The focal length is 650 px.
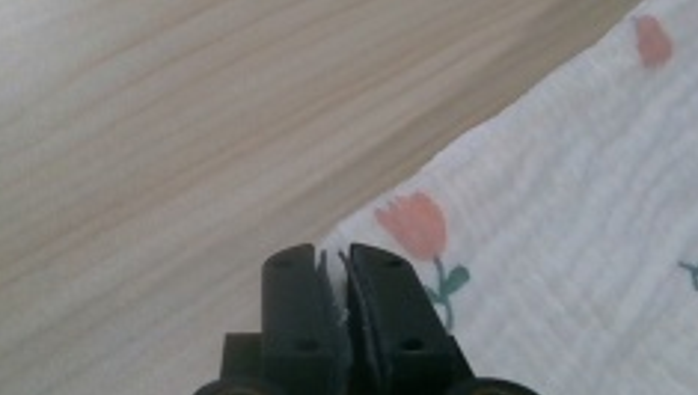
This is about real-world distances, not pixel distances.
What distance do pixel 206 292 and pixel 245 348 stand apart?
6.2 cm

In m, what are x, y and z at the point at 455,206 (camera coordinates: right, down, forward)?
(0.027, 0.003, 0.170)

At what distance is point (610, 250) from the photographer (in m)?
0.178

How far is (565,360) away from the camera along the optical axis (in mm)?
151

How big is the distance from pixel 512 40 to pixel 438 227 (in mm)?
96

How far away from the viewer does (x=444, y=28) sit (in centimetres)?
22.6

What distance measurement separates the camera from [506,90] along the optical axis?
216 mm

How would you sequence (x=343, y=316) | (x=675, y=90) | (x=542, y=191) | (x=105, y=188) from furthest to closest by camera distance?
(x=675, y=90) → (x=542, y=191) → (x=105, y=188) → (x=343, y=316)

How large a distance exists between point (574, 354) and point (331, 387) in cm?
9.5

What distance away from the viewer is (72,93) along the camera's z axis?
0.168 meters

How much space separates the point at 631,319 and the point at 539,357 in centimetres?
3.4

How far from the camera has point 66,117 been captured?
0.535 ft

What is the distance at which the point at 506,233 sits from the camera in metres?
0.171

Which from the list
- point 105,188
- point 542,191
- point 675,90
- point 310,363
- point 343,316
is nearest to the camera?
point 310,363

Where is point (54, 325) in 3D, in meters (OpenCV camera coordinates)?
(-0.063, 0.027, 0.131)

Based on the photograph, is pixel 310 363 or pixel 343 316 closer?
pixel 310 363

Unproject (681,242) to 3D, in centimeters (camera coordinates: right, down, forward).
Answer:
(9.1, 1.3, 18.9)

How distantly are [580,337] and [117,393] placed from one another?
0.354ft

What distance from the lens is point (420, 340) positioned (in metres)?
0.080

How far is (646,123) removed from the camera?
0.690ft

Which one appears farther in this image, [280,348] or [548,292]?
[548,292]

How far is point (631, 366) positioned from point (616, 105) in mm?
86

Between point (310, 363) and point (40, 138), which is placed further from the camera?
point (40, 138)
